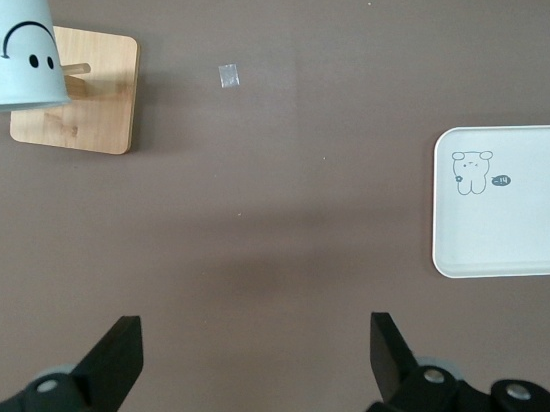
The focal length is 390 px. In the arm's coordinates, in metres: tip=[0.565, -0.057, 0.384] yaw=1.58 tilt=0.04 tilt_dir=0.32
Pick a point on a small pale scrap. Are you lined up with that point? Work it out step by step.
Small pale scrap: pixel (230, 79)
Where the gripper would land: (273, 186)
Gap right in the image: about -0.056 m
Gap up in the image: about 0.151 m
Image right, in the arm's axes = (cos(yaw), sin(yaw)) = (cos(1.58), sin(1.58)) = (-0.009, 1.000)
Image up, in the arm's axes = (-sin(yaw), cos(yaw)) = (-1.000, -0.009)
Move = gap right * image right + gap up * image up = -0.056 * (-0.009, 1.000) + 0.151 * (-1.000, -0.009) = (-0.150, -0.057) m
New position = tip + move = (0.565, -0.057) + (-0.150, -0.057) = (0.415, -0.114) m
Distance to move = sqrt((-0.150)^2 + (-0.057)^2) = 0.160 m
Lined up (within 0.02 m)? 0.160 >= 0.02, so no
